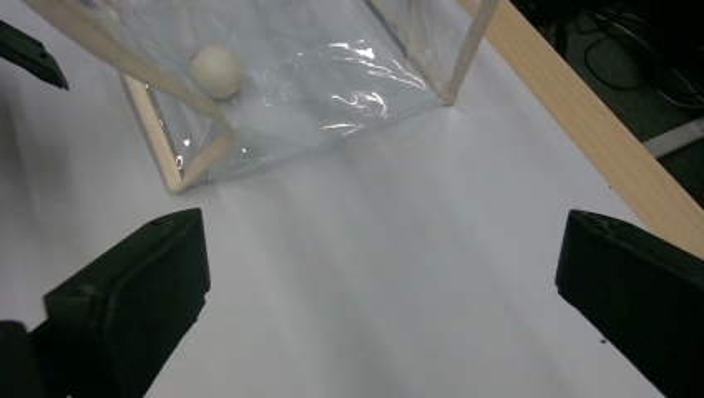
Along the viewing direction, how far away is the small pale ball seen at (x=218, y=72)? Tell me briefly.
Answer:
Estimated at 289 mm.
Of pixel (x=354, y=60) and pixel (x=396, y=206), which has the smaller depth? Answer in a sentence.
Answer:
That's pixel (x=396, y=206).
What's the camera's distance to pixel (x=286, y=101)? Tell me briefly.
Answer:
Roughly 305 mm.
